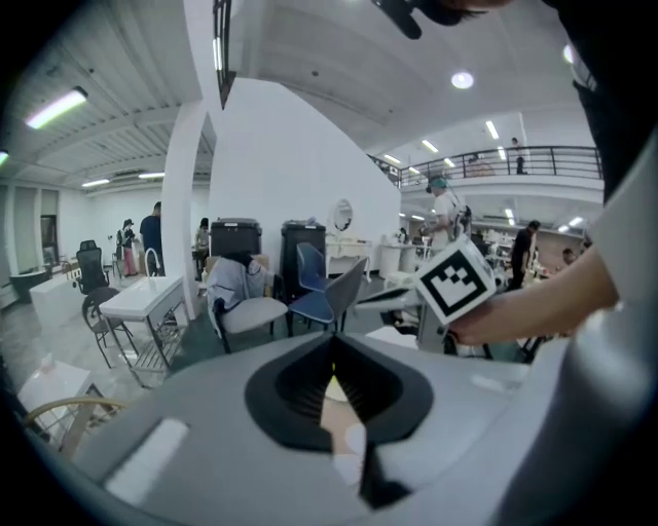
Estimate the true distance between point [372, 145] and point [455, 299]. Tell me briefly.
The real-world distance between point [372, 145] and point [455, 299] is approximately 25.7 ft.
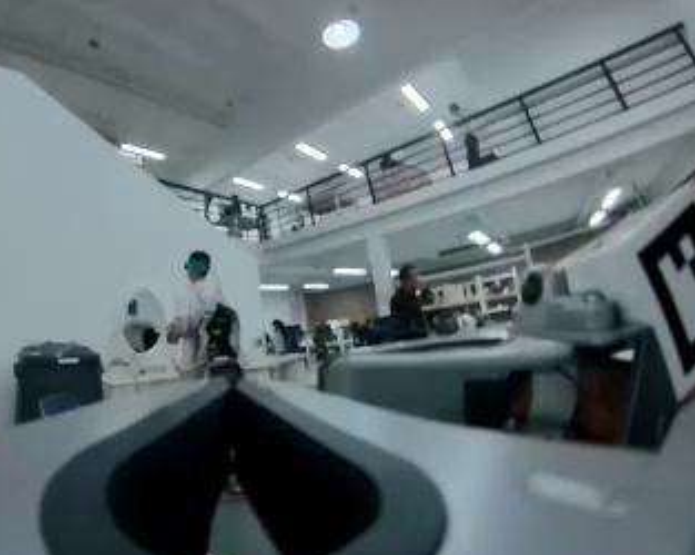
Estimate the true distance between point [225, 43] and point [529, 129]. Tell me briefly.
The real-world distance between point [225, 43] and point [529, 129] is approximately 16.5 ft.
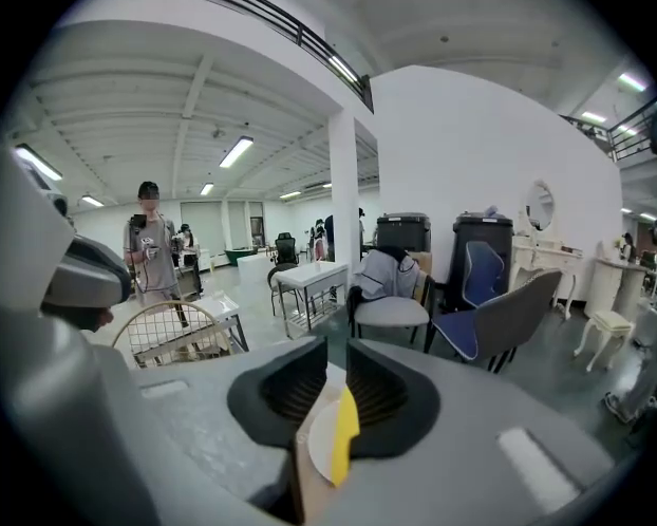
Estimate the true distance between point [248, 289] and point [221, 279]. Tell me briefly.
The real-world distance between point [248, 289] and point [221, 279] is approximately 5.0 ft.
